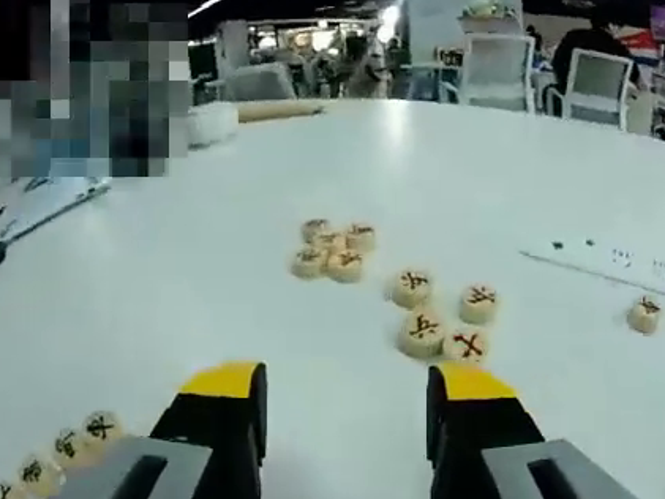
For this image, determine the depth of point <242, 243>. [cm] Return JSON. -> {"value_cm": 30.0}
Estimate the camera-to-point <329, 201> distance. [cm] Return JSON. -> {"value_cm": 35.5}
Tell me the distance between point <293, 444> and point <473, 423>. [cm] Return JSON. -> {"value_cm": 9.6}
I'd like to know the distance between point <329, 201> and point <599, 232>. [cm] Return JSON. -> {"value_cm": 27.9}
